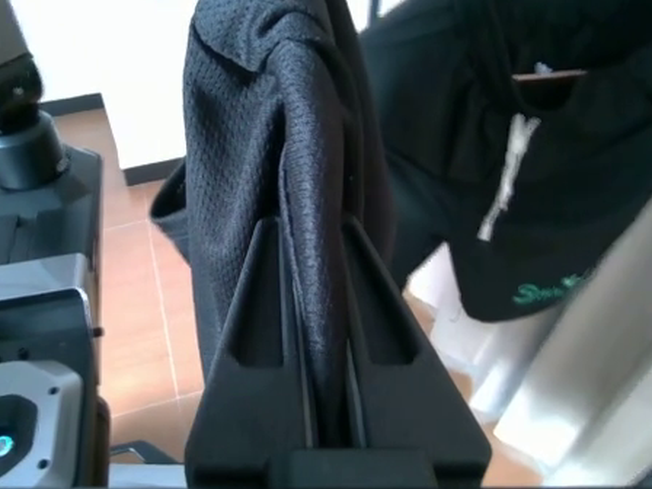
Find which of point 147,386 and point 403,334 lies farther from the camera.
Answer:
point 147,386
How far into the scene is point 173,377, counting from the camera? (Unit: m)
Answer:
~1.23 m
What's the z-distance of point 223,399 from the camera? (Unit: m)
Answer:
~0.08 m
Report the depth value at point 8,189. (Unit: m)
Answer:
~0.50 m
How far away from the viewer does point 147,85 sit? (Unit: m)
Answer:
~1.62 m
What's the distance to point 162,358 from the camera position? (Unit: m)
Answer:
~1.27 m
